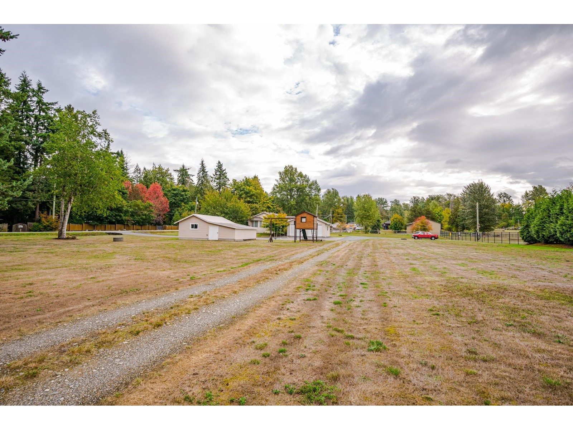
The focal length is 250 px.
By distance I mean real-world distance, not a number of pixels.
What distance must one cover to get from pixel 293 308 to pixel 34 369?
4569mm

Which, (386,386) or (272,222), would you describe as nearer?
(386,386)

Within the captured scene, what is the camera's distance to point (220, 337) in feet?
15.1

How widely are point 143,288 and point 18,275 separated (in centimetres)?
558

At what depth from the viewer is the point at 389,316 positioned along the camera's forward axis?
5.62 meters

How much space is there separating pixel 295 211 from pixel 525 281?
49.0 m

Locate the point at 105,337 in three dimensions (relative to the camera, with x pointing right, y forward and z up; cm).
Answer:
(-327, 451, -221)

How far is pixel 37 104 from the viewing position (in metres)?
37.3

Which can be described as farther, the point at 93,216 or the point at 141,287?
the point at 93,216

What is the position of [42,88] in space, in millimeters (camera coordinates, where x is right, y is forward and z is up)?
(-36641, 37562, 19006)

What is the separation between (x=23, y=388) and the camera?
3088 millimetres

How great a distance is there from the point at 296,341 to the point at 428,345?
2.23m

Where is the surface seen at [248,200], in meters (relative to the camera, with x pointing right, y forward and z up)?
(-8.91, 58.44, 3.47)

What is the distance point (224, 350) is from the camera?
4078 mm

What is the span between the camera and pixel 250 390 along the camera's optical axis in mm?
3027

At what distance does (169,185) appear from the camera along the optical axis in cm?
6775

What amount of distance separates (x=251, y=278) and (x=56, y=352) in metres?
5.89

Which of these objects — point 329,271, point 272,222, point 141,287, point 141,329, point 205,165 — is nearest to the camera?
point 141,329

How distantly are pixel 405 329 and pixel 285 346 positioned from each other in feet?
8.12

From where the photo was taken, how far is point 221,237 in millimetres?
30828

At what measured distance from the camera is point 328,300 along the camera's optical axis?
270 inches

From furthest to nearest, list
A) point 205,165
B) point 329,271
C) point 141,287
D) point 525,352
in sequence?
point 205,165 → point 329,271 → point 141,287 → point 525,352

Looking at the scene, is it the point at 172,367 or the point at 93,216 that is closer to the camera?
the point at 172,367
